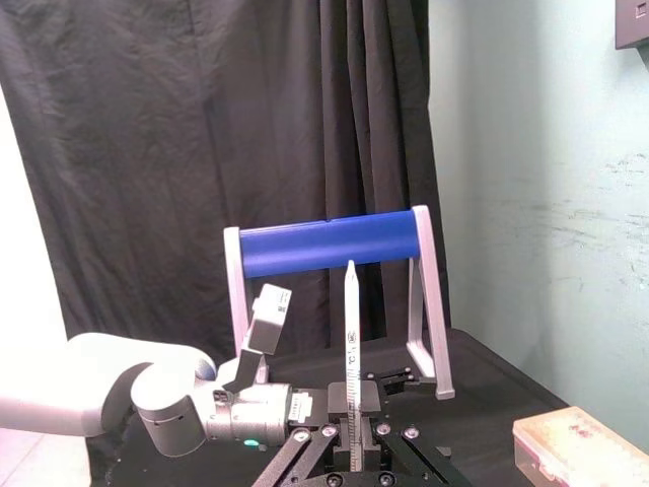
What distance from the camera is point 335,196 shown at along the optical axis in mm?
1073

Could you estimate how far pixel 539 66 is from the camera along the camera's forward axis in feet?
2.783

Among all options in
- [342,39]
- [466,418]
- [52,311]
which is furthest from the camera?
[52,311]

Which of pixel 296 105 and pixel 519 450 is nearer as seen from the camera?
pixel 519 450

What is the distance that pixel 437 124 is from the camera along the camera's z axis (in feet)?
4.347

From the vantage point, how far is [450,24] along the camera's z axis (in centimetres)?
115.0

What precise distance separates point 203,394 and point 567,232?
2.640ft

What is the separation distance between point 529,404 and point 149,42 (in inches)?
53.31

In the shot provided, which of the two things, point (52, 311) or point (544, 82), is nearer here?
point (544, 82)

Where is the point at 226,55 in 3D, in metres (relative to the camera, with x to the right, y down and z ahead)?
(-0.302, -0.577, 1.176)

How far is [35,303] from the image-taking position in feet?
4.401

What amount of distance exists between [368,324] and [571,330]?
501 millimetres

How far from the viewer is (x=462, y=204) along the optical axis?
4.117ft

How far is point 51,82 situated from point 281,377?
1.265 meters

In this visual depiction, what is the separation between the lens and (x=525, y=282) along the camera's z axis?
1.013 meters

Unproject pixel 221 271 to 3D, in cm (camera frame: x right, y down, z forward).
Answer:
(-34.9, 7.0, 130.5)

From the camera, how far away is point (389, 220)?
585 mm

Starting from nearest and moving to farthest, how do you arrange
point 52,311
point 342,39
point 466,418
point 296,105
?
point 466,418, point 342,39, point 296,105, point 52,311

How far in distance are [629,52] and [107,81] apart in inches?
53.22

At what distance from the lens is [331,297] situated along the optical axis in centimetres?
113.4

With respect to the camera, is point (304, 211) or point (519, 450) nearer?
point (519, 450)

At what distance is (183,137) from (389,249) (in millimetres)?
927

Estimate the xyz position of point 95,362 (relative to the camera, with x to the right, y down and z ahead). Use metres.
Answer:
(-0.233, 0.113, 0.397)
